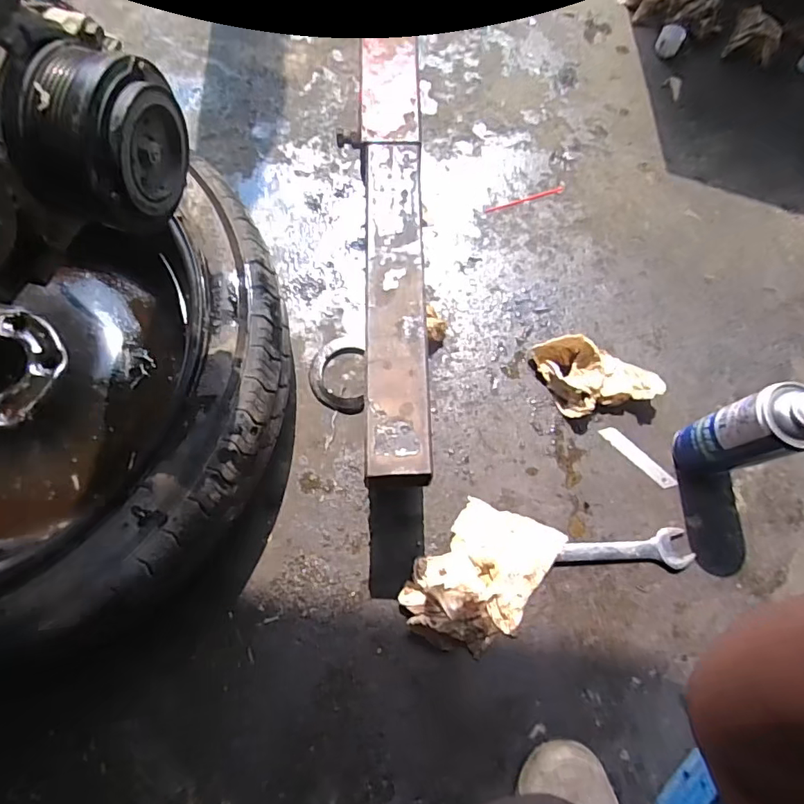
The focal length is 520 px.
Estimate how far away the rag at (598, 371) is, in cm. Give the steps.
Opposite edges: (537, 376), (660, 377)
Physical size ≈ 14.8 cm
Apparent size = √((660 − 537)² + (377 − 376)²) = 123 px
Distance from the camera = focal length × physical size / apparent size = 520 × 14.8 / 123 = 62.6 cm
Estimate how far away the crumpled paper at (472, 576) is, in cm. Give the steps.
Opposite edges: (508, 511), (434, 639)
Physical size ≈ 15.3 cm
Apparent size = √((508 − 434)² + (639 − 511)²) = 148 px
Distance from the camera = focal length × physical size / apparent size = 520 × 15.3 / 148 = 53.8 cm
